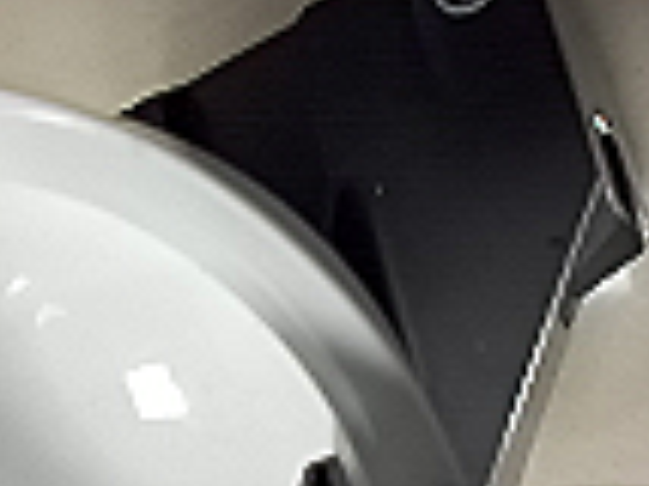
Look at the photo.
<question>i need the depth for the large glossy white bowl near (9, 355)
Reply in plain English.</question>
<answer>About 162 mm.</answer>
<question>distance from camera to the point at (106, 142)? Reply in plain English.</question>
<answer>The depth is 132 mm.</answer>
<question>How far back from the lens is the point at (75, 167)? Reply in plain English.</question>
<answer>That's 138 mm.</answer>
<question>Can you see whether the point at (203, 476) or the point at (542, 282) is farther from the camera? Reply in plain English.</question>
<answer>The point at (542, 282), it's more distant.</answer>
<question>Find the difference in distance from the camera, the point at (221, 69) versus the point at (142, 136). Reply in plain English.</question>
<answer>The point at (221, 69) is 529 mm farther back.</answer>
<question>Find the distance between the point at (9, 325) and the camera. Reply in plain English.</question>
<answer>Estimated at 161 mm.</answer>
